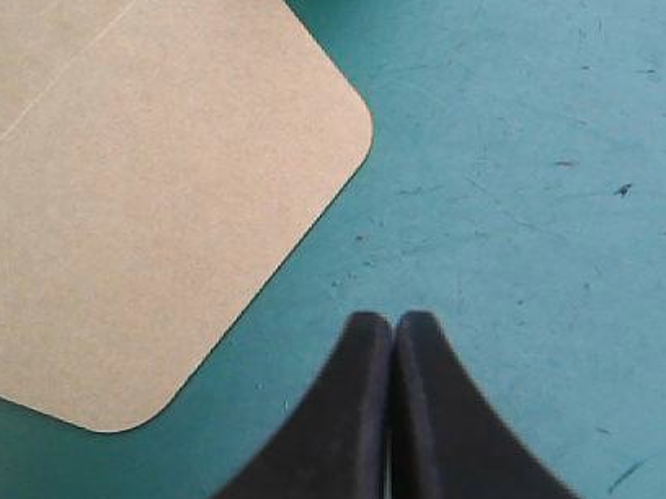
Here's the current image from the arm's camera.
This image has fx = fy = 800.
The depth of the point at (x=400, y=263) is 24 cm.
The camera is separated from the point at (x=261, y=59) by 26 cm.
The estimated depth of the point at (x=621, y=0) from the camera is 25 cm.
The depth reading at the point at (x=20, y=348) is 24 cm.
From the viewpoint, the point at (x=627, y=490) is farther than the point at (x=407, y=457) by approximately 12 cm.
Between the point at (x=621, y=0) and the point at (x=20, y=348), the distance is 21 cm.
